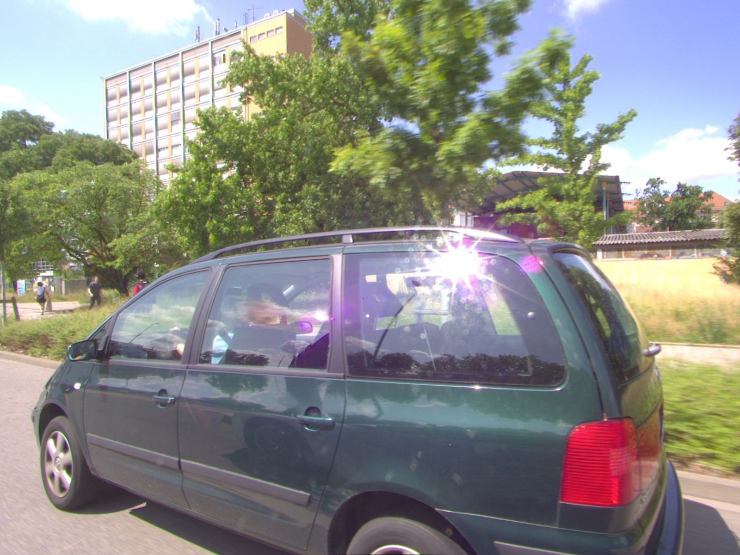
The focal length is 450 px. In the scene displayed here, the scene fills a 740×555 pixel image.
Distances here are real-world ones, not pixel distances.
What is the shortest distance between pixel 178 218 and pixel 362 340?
13842mm

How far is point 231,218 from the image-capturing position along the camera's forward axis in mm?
15623

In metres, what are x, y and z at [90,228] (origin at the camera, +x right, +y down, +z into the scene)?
(-17.06, -2.89, 28.78)

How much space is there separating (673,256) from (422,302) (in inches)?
944

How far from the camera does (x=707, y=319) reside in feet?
28.8

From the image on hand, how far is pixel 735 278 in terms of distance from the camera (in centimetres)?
1901

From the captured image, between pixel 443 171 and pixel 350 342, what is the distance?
2.47 meters

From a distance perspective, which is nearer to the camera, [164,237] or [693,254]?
[693,254]

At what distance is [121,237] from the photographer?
27.7m

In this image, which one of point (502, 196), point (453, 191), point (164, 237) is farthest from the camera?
point (502, 196)

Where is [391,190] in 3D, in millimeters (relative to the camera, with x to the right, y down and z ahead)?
(243, -954, 5199)

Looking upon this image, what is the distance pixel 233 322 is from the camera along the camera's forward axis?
8.02ft

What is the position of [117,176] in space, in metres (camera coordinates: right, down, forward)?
(-13.53, -5.17, 25.17)

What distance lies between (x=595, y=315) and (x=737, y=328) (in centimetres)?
965

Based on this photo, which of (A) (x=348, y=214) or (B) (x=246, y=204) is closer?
(B) (x=246, y=204)

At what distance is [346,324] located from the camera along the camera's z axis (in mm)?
2981

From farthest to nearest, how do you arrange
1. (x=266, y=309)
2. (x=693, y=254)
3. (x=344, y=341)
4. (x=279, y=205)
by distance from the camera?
1. (x=693, y=254)
2. (x=279, y=205)
3. (x=344, y=341)
4. (x=266, y=309)

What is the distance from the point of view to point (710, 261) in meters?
20.5

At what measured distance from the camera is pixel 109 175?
2520 centimetres

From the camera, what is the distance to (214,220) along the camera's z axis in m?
15.2

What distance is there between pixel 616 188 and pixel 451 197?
1608 inches

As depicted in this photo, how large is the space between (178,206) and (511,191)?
3683cm

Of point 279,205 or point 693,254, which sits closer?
point 279,205
